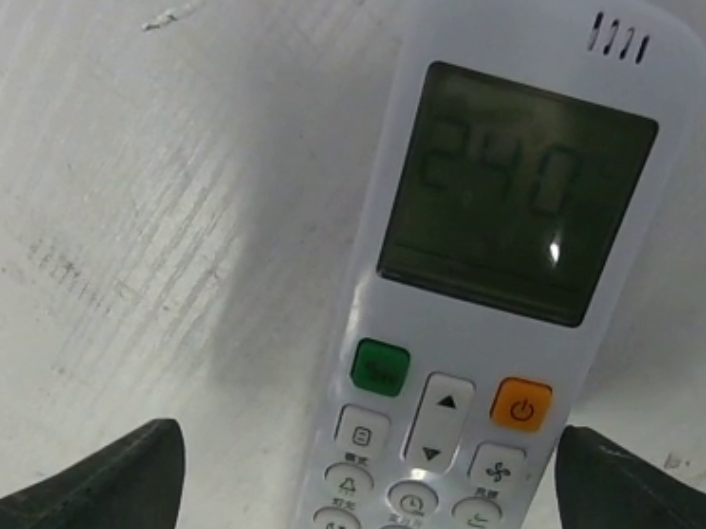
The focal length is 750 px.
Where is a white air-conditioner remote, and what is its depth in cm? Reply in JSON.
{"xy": [547, 91], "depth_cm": 11.3}
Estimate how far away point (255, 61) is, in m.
0.133
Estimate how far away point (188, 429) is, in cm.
16.8
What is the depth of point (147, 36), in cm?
13.2
